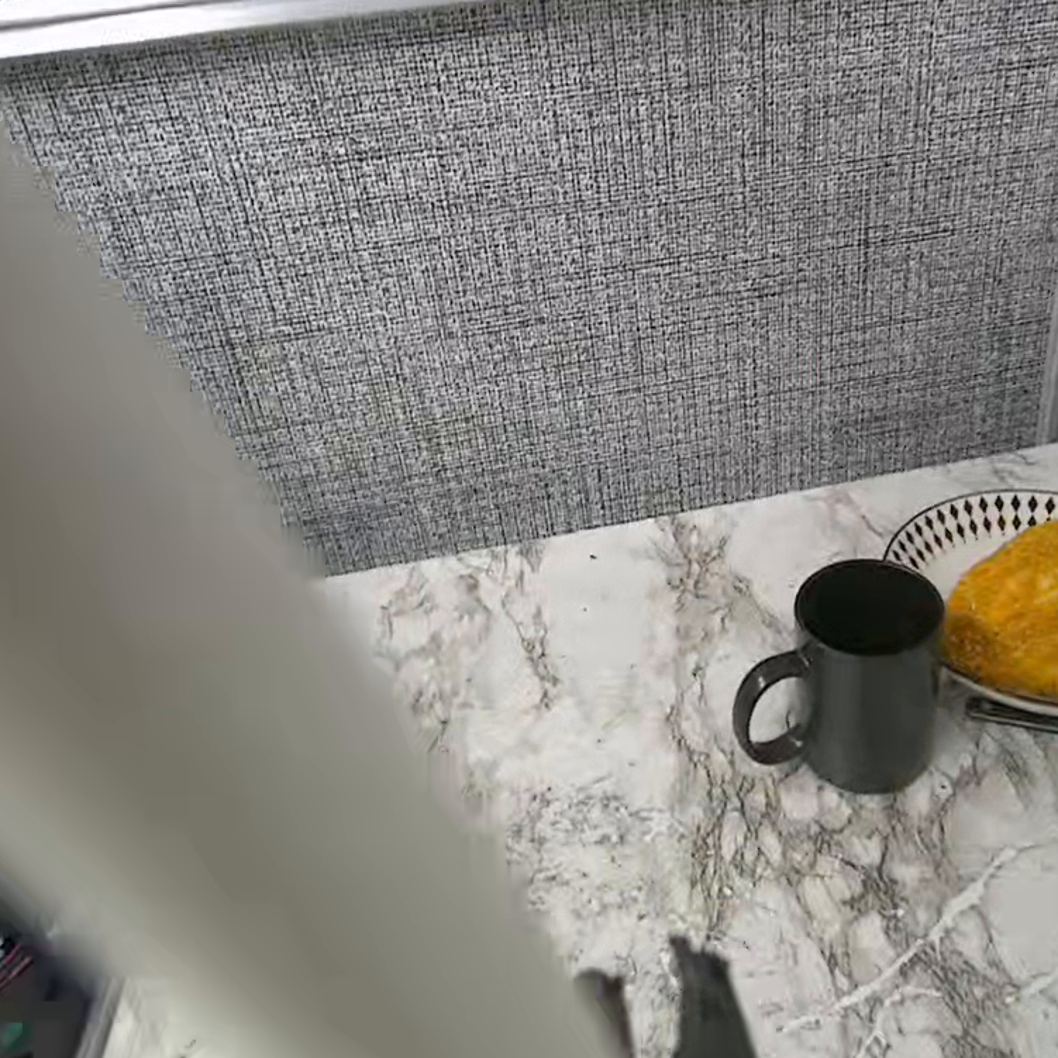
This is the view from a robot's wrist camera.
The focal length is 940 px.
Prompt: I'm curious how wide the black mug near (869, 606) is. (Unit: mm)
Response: About 91 millimetres, judging by the image.

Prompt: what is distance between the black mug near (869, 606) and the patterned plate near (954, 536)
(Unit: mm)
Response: The distance is about 175 millimetres.

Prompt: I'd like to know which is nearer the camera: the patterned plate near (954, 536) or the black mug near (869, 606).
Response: The black mug is closer.

